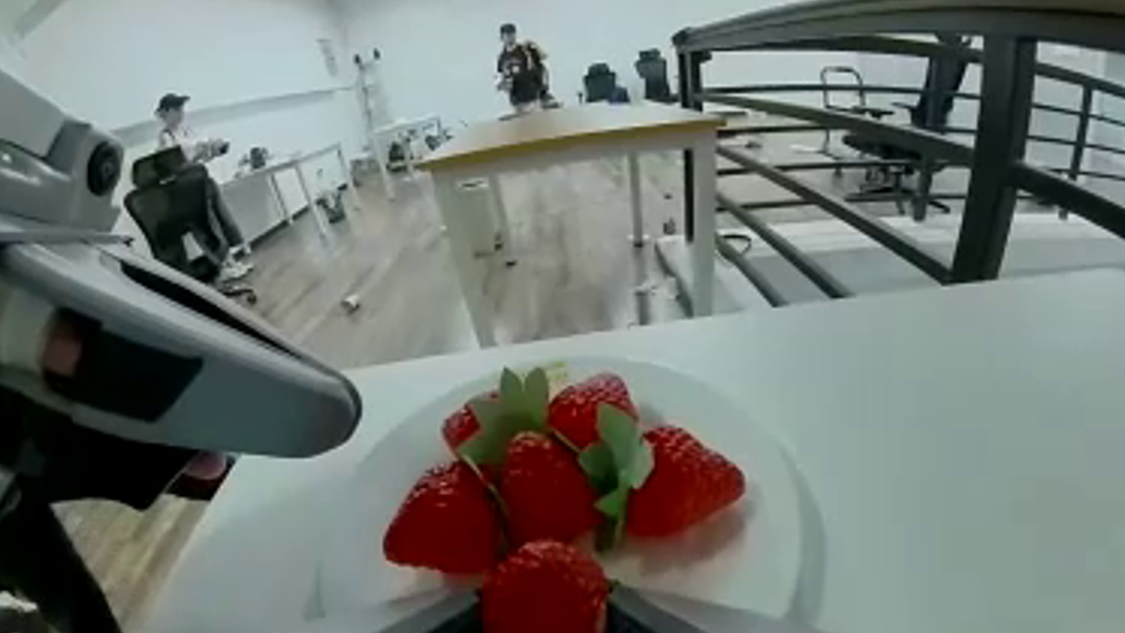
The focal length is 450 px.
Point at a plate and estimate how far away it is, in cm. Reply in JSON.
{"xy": [740, 559], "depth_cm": 11.4}
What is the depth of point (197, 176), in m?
2.108
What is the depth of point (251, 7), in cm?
349.8
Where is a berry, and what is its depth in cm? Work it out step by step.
Position in the image: (444, 525)
Edges: (393, 519), (499, 519)
Size in the image = 499 - 393 = 106 px
True size ≈ 3.0 cm
Distance = focal length · true size / size in the image = 450 · 3.0 / 106 = 12.7 cm
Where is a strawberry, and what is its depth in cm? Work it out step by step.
Position in the image: (692, 483)
Edges: (676, 531), (700, 444)
Size in the image = √((700 - 676)² + (531 - 444)²) = 90 px
True size ≈ 2.6 cm
Distance = focal length · true size / size in the image = 450 · 2.6 / 90 = 13.0 cm
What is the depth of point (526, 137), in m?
1.174
